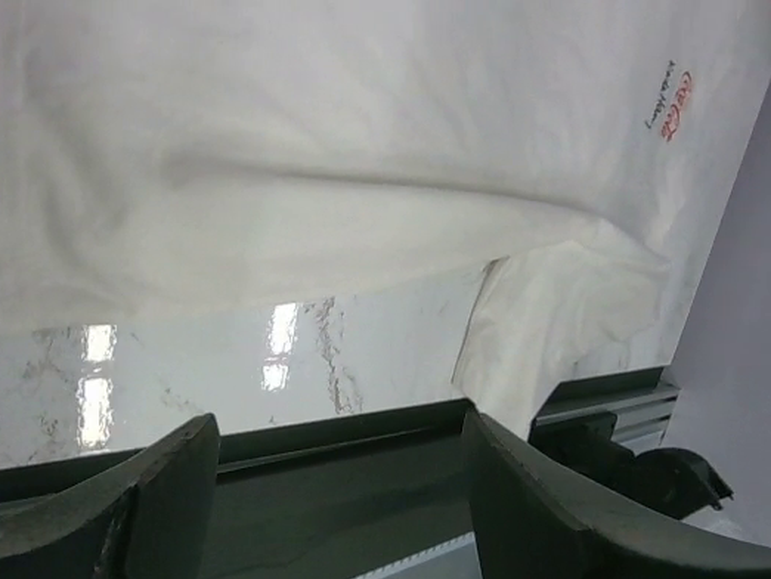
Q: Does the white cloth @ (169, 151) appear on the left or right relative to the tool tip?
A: Left
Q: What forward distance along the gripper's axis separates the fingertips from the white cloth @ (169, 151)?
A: 16.2 centimetres
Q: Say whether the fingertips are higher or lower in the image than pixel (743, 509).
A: Higher
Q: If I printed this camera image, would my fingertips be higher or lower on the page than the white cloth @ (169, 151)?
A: Lower
